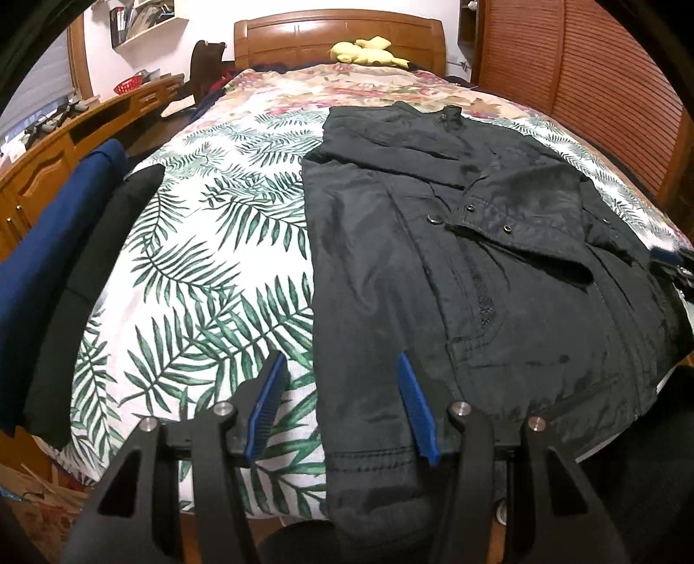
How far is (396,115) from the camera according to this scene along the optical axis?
46.0cm

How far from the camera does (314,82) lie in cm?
99.9

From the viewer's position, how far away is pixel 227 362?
137 millimetres

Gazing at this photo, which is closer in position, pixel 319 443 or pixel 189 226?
pixel 319 443

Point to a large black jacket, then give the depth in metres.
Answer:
[433, 269], 0.163 metres

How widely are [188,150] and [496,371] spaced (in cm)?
60.9

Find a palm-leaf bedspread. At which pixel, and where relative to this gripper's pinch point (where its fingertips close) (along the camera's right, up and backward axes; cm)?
[208, 260], offset (-11.0, 5.8, -6.4)

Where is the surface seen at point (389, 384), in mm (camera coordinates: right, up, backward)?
(21, -44, -116)

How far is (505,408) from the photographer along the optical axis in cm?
10.7

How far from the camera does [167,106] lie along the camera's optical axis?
1.084 meters

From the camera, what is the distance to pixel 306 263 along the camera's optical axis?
0.620 feet

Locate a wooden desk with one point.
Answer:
(65,143)

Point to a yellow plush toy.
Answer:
(369, 50)

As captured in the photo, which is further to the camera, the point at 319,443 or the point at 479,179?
the point at 479,179

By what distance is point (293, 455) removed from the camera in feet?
0.353

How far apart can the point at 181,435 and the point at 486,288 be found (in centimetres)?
17.2

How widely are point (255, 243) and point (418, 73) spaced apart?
1765mm

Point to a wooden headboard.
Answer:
(338, 39)

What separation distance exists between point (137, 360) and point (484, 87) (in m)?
1.976

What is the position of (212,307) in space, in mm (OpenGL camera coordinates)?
(-89, -12, -164)

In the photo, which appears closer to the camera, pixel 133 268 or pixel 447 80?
pixel 133 268

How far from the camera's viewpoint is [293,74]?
1100 mm
